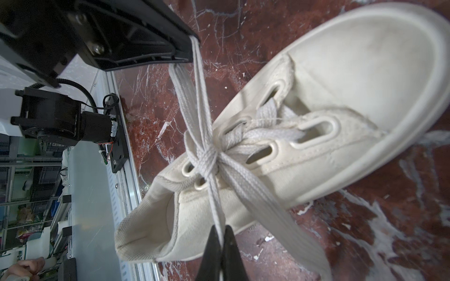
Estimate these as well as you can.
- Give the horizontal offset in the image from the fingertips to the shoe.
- right 6.7 centimetres
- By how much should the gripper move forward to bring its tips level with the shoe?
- about 1.7 centimetres
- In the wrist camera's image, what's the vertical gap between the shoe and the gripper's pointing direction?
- up 7.7 centimetres
